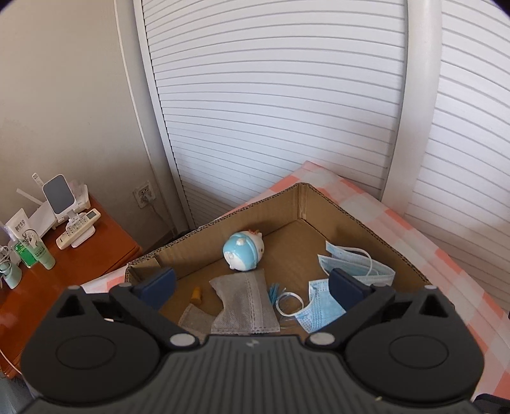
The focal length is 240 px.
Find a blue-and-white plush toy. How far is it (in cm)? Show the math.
Location: (243, 250)
Opposite edges: (223, 254), (263, 247)
Apparent size = √((263 − 223)² + (254 − 247)²) = 41 px
True size ≈ 4.7 cm
Depth = focal length × true size ÷ apparent size = 240 × 4.7 ÷ 41 = 27.5 cm
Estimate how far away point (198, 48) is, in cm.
47.5
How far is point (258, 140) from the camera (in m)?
0.555
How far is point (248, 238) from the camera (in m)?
0.272
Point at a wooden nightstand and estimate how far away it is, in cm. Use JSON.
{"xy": [110, 247], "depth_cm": 43.4}
